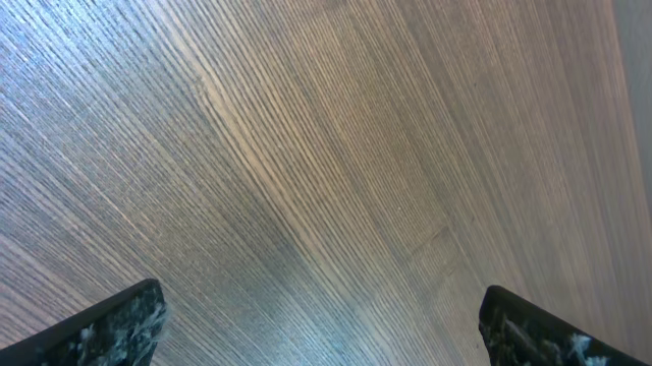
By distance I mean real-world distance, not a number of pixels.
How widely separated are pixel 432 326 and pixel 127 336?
0.736 feet

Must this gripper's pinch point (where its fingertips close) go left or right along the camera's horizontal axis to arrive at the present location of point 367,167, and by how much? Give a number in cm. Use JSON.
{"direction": "right", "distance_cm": 2.6}

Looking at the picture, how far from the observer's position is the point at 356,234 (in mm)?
207

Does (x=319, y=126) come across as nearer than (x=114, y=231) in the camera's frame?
No

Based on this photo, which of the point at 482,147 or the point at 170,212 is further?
the point at 482,147

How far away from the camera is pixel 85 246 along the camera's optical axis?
14.2 cm

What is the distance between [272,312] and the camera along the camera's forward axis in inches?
7.32

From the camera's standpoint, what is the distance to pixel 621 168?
0.365m

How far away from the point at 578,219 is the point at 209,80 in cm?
36.7

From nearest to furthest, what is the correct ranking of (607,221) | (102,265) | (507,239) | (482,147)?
(102,265)
(482,147)
(507,239)
(607,221)

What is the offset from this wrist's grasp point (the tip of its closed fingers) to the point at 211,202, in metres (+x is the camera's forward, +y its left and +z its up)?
(0.070, 0.057, 0.024)

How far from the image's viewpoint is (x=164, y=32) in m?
0.148

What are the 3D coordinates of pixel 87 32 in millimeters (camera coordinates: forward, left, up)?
(135, 99, 63)

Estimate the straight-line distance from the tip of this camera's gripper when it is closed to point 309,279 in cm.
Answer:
10.3

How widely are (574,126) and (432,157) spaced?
0.185m

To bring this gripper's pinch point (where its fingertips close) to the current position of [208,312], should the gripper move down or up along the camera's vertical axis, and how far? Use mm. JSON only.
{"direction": "down", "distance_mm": 33}

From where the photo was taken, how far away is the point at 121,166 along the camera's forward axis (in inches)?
5.72

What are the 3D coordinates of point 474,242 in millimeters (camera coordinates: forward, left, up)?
(261, -117, -47)

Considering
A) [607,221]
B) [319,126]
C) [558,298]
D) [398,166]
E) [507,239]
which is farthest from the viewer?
[607,221]

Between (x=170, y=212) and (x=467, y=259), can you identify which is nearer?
(x=170, y=212)

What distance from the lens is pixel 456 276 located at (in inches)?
10.04

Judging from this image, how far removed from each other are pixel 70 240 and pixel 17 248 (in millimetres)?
17

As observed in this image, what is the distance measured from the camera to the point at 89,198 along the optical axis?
141 mm

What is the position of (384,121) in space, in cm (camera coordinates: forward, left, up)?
(20.9, -3.7, 4.0)

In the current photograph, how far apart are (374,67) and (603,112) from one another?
0.287 m

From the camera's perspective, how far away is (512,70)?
0.862 ft

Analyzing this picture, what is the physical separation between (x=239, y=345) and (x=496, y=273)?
216mm
